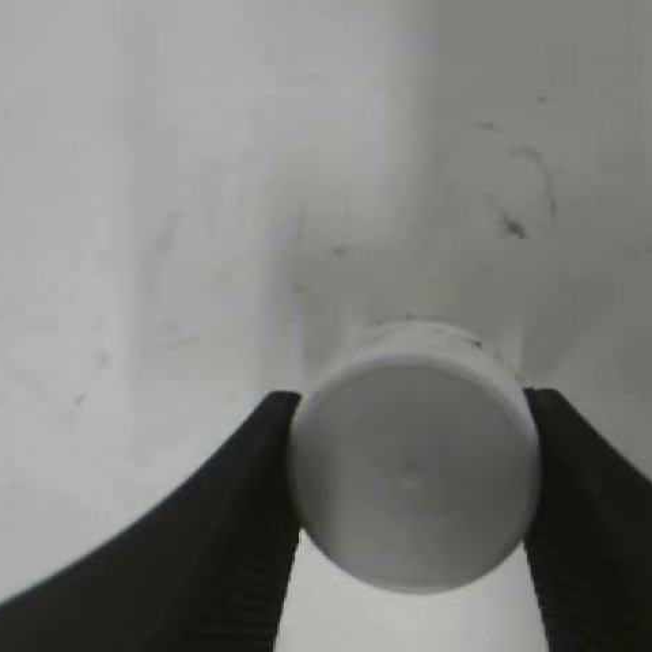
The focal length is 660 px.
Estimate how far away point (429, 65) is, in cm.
12.4
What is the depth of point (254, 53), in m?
0.126
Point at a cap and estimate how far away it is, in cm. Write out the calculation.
Location: (414, 473)
Opposite edges: (327, 371), (510, 553)
Apparent span = √((510 − 327)² + (553 − 371)²) = 258 px
True span ≈ 3.6 cm
Depth = focal length × true span ÷ apparent span = 660 × 3.6 ÷ 258 = 9.2 cm
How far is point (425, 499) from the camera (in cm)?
9.3
